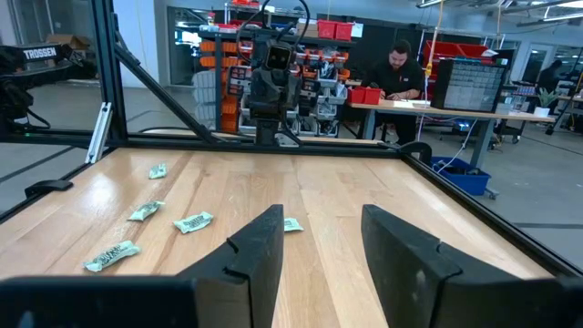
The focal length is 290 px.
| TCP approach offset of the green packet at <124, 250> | 0.200 m |
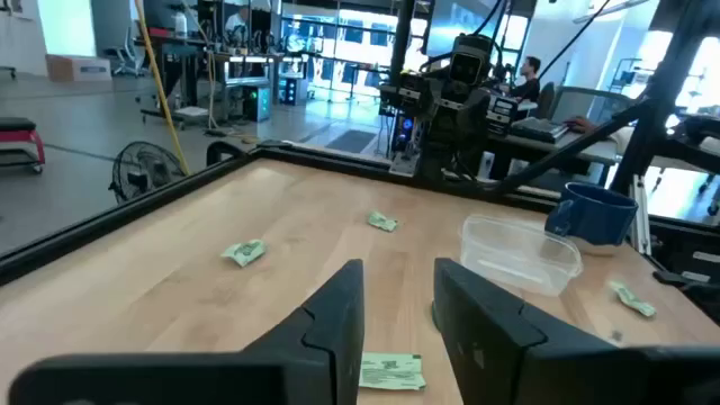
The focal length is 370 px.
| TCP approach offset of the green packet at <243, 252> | 0.283 m |
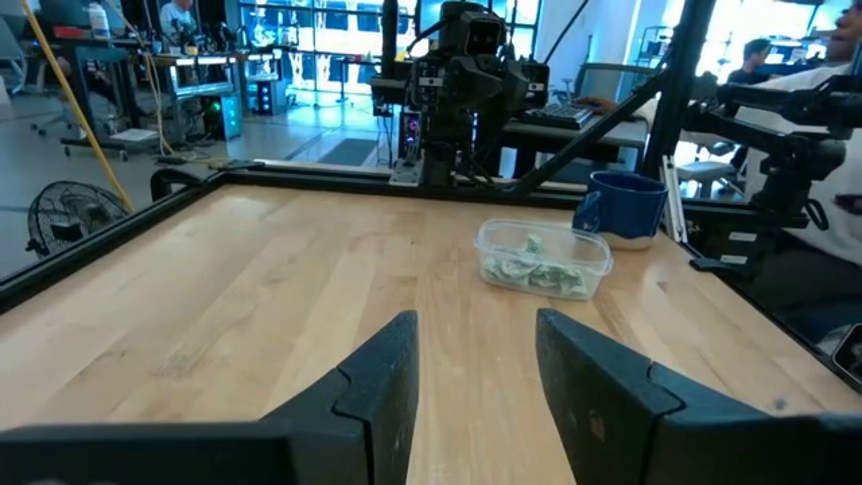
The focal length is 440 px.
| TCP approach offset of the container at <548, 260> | 0.336 m |
